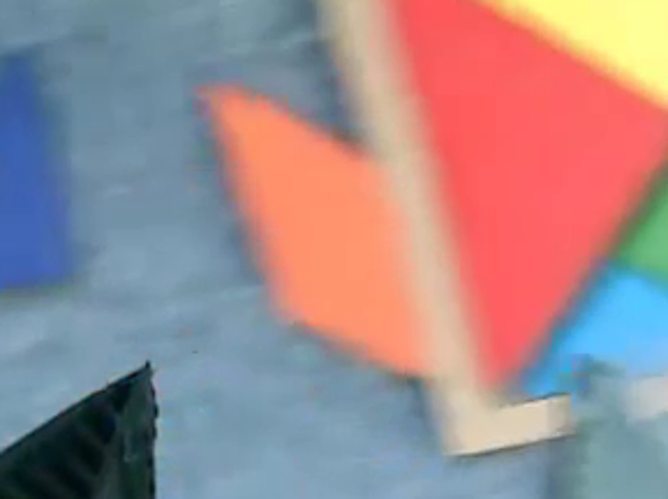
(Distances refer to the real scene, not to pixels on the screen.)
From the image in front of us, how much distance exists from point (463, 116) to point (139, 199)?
6.5 centimetres

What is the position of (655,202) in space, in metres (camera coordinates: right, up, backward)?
(0.060, 0.009, -0.205)

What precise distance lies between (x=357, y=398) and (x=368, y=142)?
2.31 inches

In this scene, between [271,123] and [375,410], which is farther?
[375,410]

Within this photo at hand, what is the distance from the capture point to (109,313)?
215 millimetres

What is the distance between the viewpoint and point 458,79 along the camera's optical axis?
195 mm

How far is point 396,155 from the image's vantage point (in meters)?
0.199

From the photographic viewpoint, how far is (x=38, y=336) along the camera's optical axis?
21.6cm

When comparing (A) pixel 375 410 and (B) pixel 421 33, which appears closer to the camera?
(B) pixel 421 33

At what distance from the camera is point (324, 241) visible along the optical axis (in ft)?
0.671

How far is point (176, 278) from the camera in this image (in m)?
0.213

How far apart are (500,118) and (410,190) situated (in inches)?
0.83

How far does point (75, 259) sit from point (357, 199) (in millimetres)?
59

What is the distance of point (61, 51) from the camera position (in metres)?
0.196

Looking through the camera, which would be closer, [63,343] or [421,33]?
[421,33]

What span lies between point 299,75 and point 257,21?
0.013 metres

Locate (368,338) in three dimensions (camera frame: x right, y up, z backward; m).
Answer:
(0.007, -0.018, -0.212)

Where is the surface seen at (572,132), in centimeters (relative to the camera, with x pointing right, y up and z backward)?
(4.4, 2.2, -19.9)

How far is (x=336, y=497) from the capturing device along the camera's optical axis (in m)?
0.233

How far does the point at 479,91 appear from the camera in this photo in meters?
0.196

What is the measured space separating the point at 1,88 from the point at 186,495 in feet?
0.323
